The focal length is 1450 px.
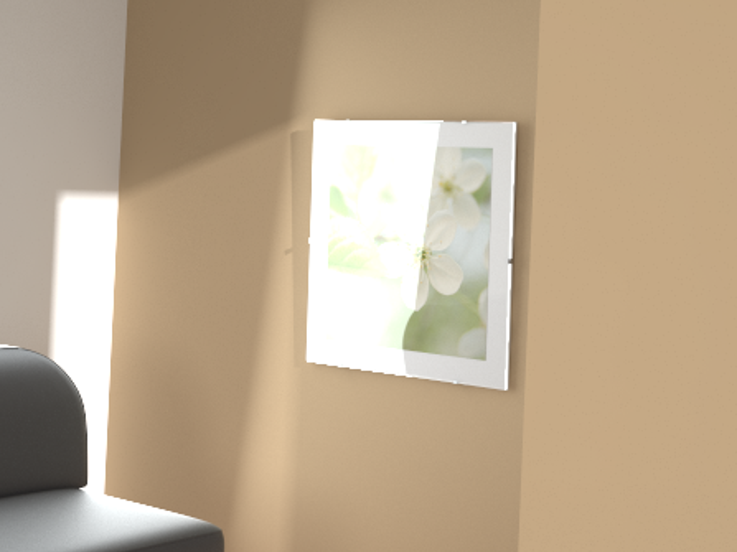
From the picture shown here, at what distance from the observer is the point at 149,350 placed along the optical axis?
5.47m

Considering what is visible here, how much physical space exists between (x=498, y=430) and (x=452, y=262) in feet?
1.75

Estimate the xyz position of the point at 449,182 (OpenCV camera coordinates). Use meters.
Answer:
(0.25, -0.30, 4.53)

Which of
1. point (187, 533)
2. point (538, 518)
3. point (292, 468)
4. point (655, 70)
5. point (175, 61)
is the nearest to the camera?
point (655, 70)

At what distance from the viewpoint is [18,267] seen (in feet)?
17.2

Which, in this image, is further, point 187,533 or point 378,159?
point 378,159

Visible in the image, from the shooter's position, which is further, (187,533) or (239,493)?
(239,493)

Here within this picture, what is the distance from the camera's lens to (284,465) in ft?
16.6

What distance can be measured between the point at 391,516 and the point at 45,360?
4.08 ft

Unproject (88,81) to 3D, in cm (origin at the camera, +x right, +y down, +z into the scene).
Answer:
(-105, -73, 541)

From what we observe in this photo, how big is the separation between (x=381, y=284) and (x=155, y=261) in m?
1.11

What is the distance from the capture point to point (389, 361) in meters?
4.71

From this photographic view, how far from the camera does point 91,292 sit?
18.1ft

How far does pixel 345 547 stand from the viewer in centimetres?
488

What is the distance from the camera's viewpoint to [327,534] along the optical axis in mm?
4932

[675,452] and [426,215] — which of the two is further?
[426,215]

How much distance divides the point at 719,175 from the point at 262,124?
4269 millimetres

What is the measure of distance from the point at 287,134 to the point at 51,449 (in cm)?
145

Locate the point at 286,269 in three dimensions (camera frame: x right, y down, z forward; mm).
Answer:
(-283, -26, 5027)

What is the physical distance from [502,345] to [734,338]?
356 cm

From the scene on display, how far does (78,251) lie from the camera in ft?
17.9

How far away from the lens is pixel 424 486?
4669 mm

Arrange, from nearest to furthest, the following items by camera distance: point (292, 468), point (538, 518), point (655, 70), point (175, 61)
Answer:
point (655, 70) < point (538, 518) < point (292, 468) < point (175, 61)
